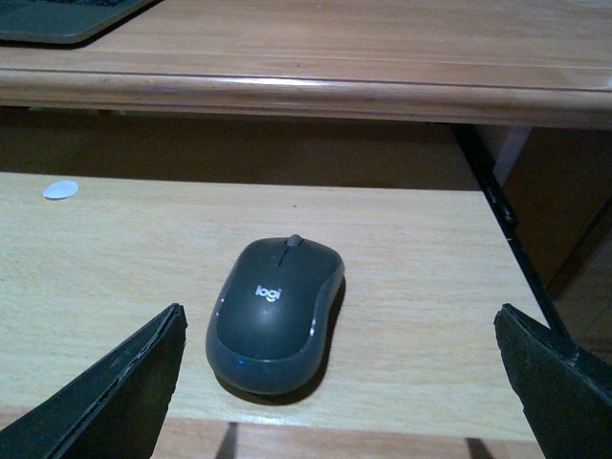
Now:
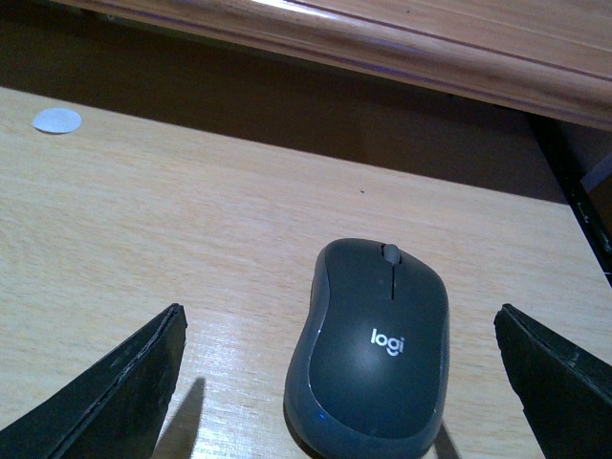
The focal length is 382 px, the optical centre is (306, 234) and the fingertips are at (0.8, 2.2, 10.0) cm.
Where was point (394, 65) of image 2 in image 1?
[292, 105]
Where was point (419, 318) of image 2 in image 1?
[296, 276]
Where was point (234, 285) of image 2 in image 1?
[184, 284]
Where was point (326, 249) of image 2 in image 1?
[247, 246]
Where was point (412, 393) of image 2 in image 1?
[287, 326]
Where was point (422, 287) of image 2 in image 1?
[308, 257]
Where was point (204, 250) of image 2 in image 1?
[163, 263]
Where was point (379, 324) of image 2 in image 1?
[264, 283]
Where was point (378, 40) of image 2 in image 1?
[273, 90]
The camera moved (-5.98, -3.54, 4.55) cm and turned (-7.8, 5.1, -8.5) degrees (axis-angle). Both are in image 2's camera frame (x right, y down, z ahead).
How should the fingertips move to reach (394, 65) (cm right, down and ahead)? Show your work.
In image 1: (292, 105)
Lens distortion: small
Corrected for the turn = (292, 105) rotated by (7.8, -5.1, 8.5) degrees = (281, 40)
Shift in x = 281 - 394 = -113 px
Pixels from centre = 281 - 306 = -25 px
Depth = (focal length * move right - pixels from centre * move ahead) / shift = (382 * (-5.98) - (-25) * 4.55) / (-113) = (-2284.36 - (-113.75)) / (-113) = -2170.61 / (-113) = 19.2 cm
Right of the camera = (x - centre x) * depth / focal length = (394 - 306) * 19.2 / 382 = 4.4 cm
Down from the camera = (y - centre y) * depth / focal length = (65 - 234) * 19.2 / 382 = -8.5 cm
Offset = (right, down, depth) - fingertips = (4.4, -8.5, 19.2) - (0.8, 2.2, 10.0) = (3.6, -10.7, 9.2) cm
Would closing now pinch that exact spot? no
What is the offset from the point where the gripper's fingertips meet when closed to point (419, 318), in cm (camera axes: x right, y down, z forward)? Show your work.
In image 1: (296, 276)
Lens distortion: small
Corrected for the turn = (296, 276) rotated by (7.8, -5.1, 8.5) degrees = (260, 220)
Shift in x = 260 - 419 = -159 px
Pixels from centre = 260 - 306 = -46 px
Depth = (focal length * move right - pixels from centre * move ahead) / shift = (382 * (-5.98) - (-46) * 4.55) / (-159) = (-2284.36 - (-209.3)) / (-159) = -2075.06 / (-159) = 13.1 cm
Right of the camera = (x - centre x) * depth / focal length = (419 - 306) * 13.1 / 382 = 3.9 cm
Down from the camera = (y - centre y) * depth / focal length = (318 - 234) * 13.1 / 382 = 2.9 cm
Offset = (right, down, depth) - fingertips = (3.9, 2.9, 13.1) - (0.8, 2.2, 10.0) = (3.1, 0.7, 3.1) cm
Would closing now pinch that exact spot? no
